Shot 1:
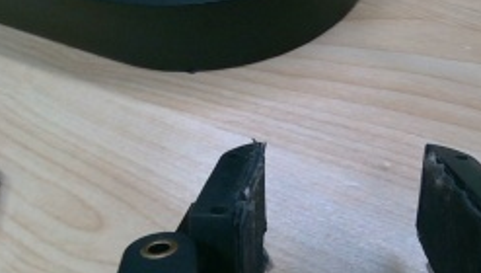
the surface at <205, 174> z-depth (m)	0.14
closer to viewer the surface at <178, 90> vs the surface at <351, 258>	surface at <351, 258>
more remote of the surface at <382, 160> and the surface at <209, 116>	surface at <209, 116>
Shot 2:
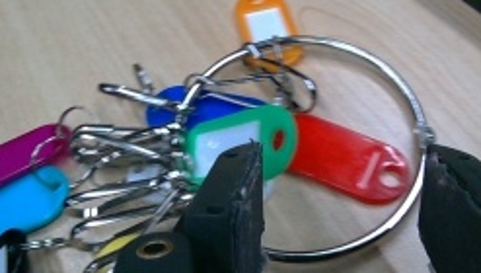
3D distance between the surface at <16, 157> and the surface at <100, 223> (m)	0.04
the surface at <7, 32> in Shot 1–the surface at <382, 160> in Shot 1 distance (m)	0.17
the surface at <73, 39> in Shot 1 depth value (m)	0.18
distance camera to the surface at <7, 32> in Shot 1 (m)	0.20
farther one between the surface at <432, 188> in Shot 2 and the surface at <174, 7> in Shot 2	surface at <174, 7> in Shot 2
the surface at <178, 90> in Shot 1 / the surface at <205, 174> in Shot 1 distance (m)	0.04
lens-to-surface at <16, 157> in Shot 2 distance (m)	0.15
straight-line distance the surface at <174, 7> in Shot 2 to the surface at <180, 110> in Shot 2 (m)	0.06
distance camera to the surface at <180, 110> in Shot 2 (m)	0.15
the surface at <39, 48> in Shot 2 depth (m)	0.19
